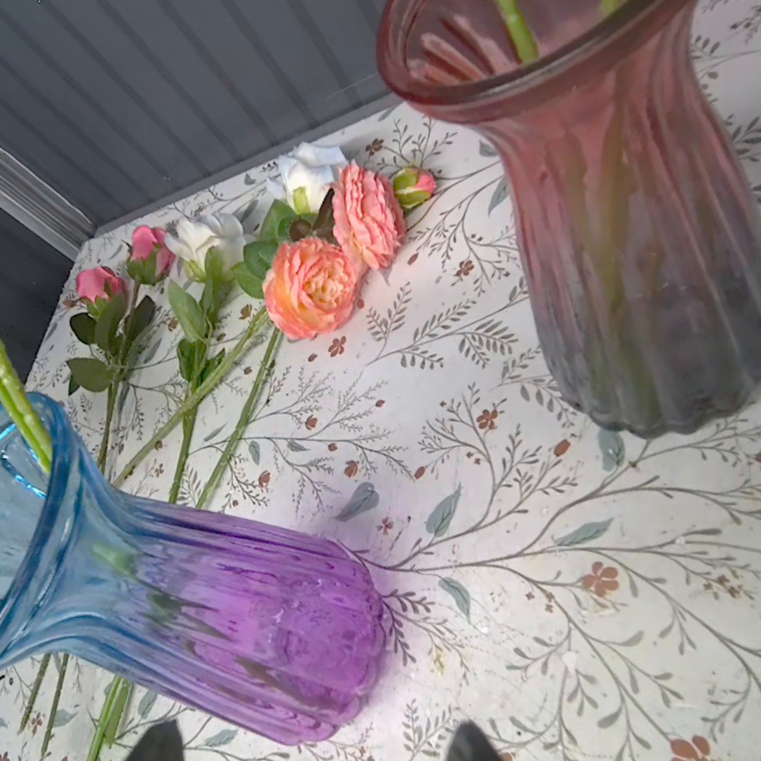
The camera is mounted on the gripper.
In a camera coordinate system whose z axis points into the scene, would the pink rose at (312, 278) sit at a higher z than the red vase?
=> yes
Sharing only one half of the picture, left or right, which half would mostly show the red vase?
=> right
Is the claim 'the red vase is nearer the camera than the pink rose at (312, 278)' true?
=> yes
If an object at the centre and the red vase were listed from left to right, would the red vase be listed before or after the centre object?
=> after
